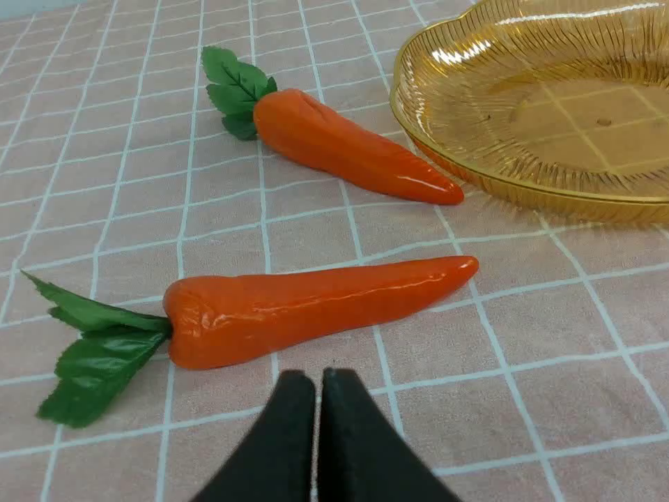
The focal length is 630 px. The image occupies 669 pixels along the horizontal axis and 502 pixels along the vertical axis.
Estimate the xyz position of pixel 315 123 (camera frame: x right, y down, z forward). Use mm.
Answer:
(-11, -73, 361)

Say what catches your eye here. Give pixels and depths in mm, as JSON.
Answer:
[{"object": "amber plate", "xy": [550, 196], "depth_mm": 293}]

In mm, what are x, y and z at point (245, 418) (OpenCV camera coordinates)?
(-37, 70, 259)

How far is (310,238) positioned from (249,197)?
58 millimetres

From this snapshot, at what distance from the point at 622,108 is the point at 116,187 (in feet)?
1.04

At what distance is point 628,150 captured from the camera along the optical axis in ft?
1.18

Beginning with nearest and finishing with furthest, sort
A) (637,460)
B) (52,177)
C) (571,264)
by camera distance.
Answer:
(637,460) < (571,264) < (52,177)

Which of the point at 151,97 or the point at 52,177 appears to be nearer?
the point at 52,177

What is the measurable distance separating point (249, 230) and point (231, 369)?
9.6 cm

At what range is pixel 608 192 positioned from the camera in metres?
0.34

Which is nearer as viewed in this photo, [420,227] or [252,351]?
[252,351]

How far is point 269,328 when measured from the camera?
10.48 inches

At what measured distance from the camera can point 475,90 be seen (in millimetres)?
423

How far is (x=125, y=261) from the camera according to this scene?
345 millimetres

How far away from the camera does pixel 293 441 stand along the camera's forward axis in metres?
0.09

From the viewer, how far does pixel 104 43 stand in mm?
588

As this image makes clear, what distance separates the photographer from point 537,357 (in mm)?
266

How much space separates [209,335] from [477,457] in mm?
114
